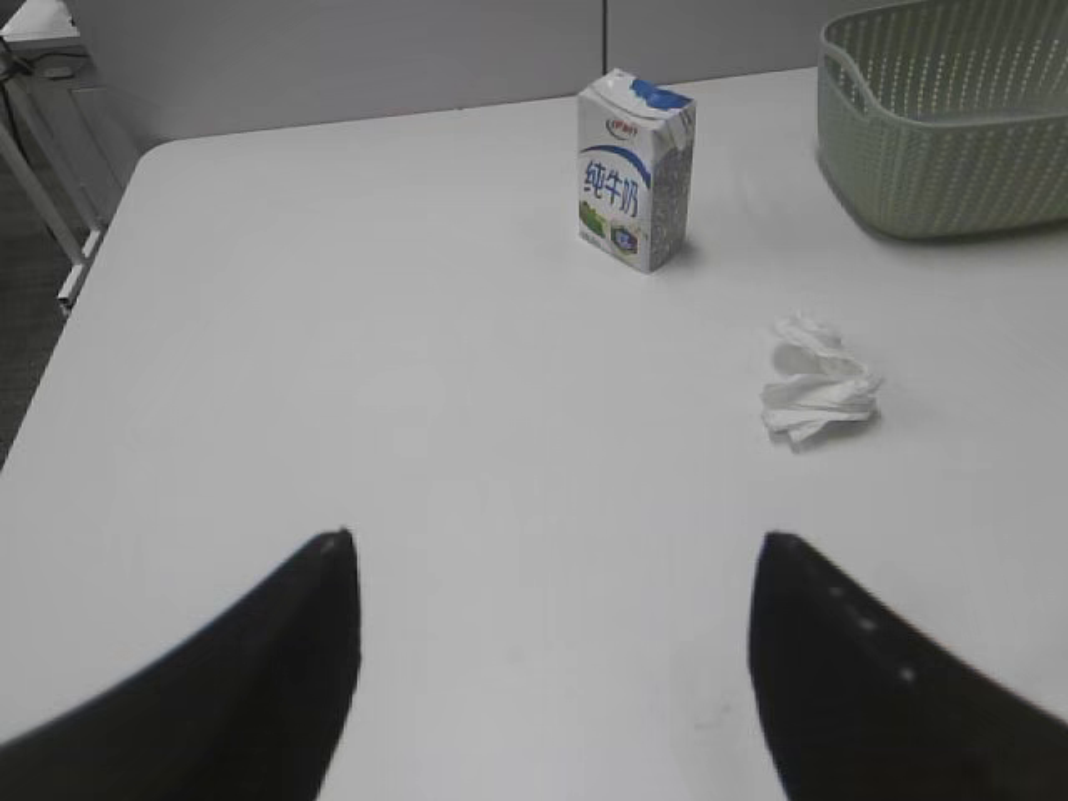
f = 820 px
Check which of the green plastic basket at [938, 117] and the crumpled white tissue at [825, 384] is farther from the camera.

The green plastic basket.

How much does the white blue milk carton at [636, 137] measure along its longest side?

0.110 m.

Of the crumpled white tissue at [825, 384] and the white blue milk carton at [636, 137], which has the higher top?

The white blue milk carton.

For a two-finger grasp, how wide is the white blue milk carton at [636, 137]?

0.068 m.

